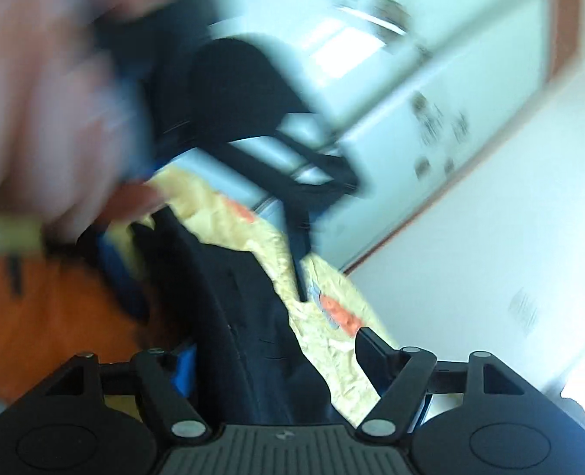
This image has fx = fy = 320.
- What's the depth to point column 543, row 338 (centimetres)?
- Approximately 110.4 centimetres
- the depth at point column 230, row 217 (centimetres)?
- Approximately 39.5 centimetres
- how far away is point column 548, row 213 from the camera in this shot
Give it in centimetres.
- Approximately 125.0 centimetres
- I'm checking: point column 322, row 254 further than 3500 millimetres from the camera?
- No
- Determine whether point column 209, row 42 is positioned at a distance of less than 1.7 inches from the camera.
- No
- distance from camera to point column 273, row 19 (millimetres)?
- Approximately 624 millimetres
